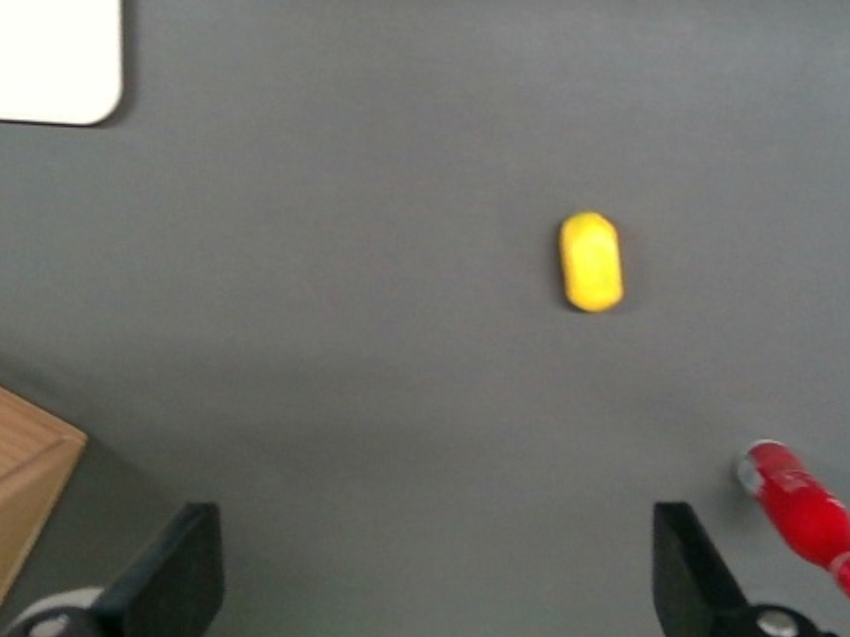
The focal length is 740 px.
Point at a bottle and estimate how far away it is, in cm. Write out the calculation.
Pixel: (814, 521)
Edges: (792, 546), (837, 502)
Apparent size = √((837 − 792)² + (546 − 502)²) = 63 px
Physical size ≈ 4.7 cm
Distance from the camera = focal length × physical size ÷ apparent size = 740 × 4.7 ÷ 63 = 55.2 cm
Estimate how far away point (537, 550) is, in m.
0.674
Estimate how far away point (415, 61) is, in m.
0.606
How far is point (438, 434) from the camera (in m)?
0.656
